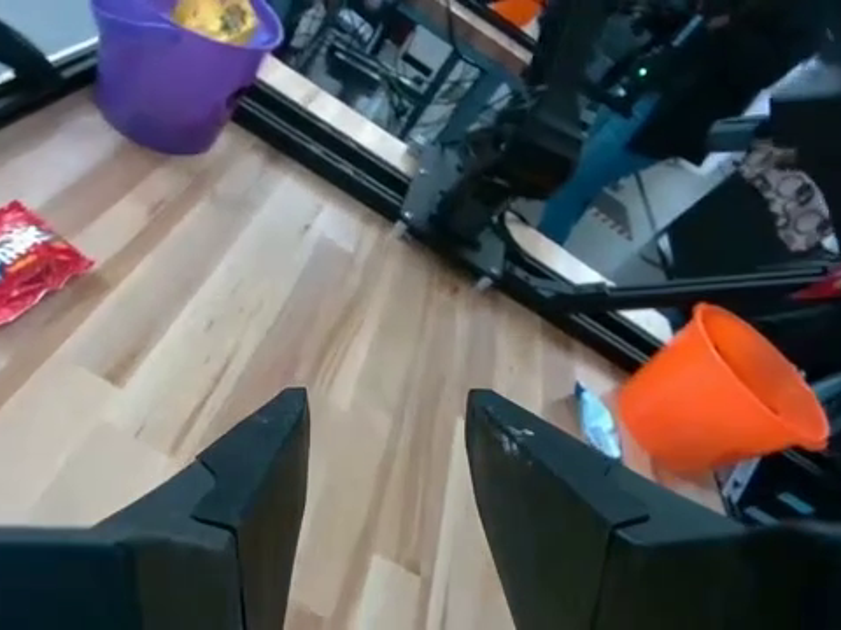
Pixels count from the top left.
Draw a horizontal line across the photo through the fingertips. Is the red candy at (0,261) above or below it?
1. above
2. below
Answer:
1
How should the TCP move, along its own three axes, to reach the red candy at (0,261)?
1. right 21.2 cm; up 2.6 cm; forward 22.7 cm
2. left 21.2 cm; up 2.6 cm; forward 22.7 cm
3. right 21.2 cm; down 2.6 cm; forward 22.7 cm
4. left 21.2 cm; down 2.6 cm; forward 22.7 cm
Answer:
4
